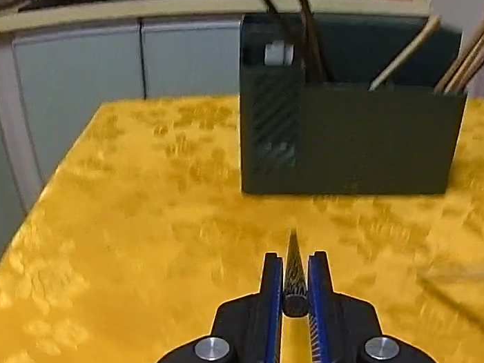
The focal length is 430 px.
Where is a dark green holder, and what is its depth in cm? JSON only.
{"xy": [342, 136], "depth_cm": 38.3}
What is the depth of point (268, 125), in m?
0.38
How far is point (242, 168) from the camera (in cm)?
40.1
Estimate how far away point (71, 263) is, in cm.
30.9
